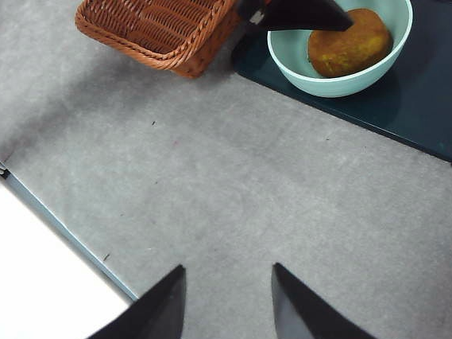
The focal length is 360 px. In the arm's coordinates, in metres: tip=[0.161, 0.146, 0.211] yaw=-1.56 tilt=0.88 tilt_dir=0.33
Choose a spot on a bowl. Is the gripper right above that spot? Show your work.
Bowl: pixel (287, 44)
Going straight down, the gripper lands at: (311, 327)
Offset right in the picture ≈ 0.007 m (as if seen from straight overhead; perspective puts the point's pixel left of the landing spot)
Offset up in the picture ≈ 0.253 m
Picture right, in the arm's axes = (cos(yaw), sin(yaw)) = (cos(-1.56), sin(-1.56)) = (0.011, -1.000)
Picture up, in the arm's axes = (-sin(yaw), cos(yaw)) = (1.000, 0.011)
Move = offset right * picture right + offset up * picture up = 0.007 * (0.011, -1.000) + 0.253 * (1.000, 0.011) = (0.253, -0.004) m
Goal = tip + move = (0.161, 0.146) + (0.253, -0.004) = (0.414, 0.142) m
Length of the move = sqrt(0.253^2 + (-0.004)^2) = 0.253 m
Lined up (within 0.02 m)? 0.253 >= 0.02, so no
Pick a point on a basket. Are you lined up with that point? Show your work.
Basket: pixel (177, 36)
Going straight down, the gripper lands at: (311, 327)
Offset right in the picture ≈ -0.128 m
Offset up in the picture ≈ 0.335 m
Picture right, in the arm's axes = (cos(yaw), sin(yaw)) = (cos(-1.56), sin(-1.56)) = (0.011, -1.000)
Picture up, in the arm's axes = (-sin(yaw), cos(yaw)) = (1.000, 0.011)
Move = offset right * picture right + offset up * picture up = -0.128 * (0.011, -1.000) + 0.335 * (1.000, 0.011) = (0.334, 0.132) m
Goal = tip + move = (0.161, 0.146) + (0.334, 0.132) = (0.495, 0.278) m
Length of the move = sqrt(0.334^2 + 0.132^2) = 0.359 m
Lined up (within 0.02 m)? 0.359 >= 0.02, so no
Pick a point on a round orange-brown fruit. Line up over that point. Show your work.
Round orange-brown fruit: pixel (338, 53)
Going straight down, the gripper lands at: (311, 327)
Offset right in the picture ≈ 0.051 m
Offset up in the picture ≈ 0.221 m
Picture right, in the arm's axes = (cos(yaw), sin(yaw)) = (cos(-1.56), sin(-1.56)) = (0.011, -1.000)
Picture up, in the arm's axes = (-sin(yaw), cos(yaw)) = (1.000, 0.011)
Move = offset right * picture right + offset up * picture up = 0.051 * (0.011, -1.000) + 0.221 * (1.000, 0.011) = (0.222, -0.049) m
Goal = tip + move = (0.161, 0.146) + (0.222, -0.049) = (0.383, 0.097) m
Length of the move = sqrt(0.222^2 + (-0.049)^2) = 0.227 m
Already lined up (within 0.02 m)? 0.227 >= 0.02, so no
